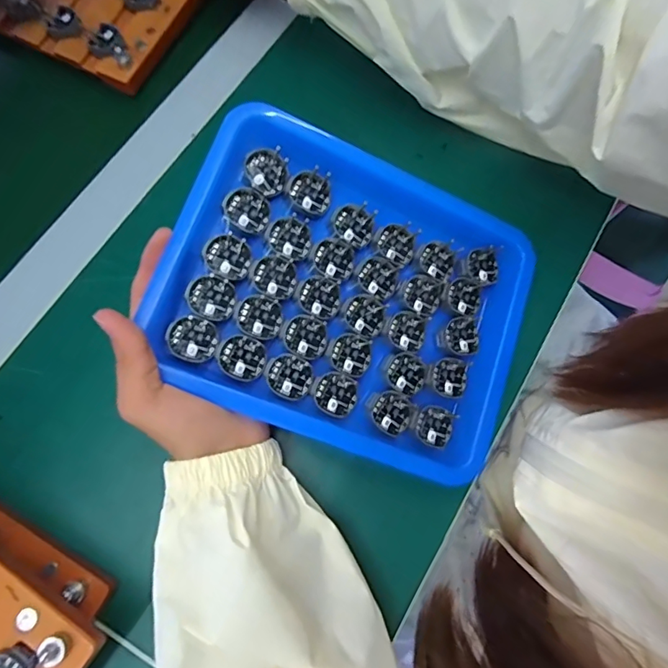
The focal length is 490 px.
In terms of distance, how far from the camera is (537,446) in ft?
0.807

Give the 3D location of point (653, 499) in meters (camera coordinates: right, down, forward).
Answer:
(0.134, 0.070, 0.208)

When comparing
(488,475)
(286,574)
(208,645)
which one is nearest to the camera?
(208,645)

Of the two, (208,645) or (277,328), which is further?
(277,328)

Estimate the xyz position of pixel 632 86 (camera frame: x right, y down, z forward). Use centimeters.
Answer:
(14.4, -11.9, 23.8)

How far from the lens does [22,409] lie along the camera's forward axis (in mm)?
316

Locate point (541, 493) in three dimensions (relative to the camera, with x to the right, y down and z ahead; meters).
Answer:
(0.098, 0.075, 0.233)

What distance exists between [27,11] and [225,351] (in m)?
0.345

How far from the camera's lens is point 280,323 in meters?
0.298

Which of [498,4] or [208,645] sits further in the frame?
[498,4]

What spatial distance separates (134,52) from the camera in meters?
0.384

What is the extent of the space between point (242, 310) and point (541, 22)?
0.744 ft

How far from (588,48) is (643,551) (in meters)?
0.239

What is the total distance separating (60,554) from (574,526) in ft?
0.897

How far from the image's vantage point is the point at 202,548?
243mm

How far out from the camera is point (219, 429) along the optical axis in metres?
0.267

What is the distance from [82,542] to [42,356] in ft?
0.405

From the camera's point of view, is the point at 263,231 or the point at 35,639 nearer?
the point at 35,639

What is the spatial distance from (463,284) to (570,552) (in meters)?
0.177

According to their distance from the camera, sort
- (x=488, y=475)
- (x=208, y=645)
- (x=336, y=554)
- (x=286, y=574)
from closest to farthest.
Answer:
1. (x=208, y=645)
2. (x=286, y=574)
3. (x=336, y=554)
4. (x=488, y=475)

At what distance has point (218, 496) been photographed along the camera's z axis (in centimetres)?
25.4

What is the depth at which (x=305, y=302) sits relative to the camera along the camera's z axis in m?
0.303

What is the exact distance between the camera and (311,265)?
1.007 ft
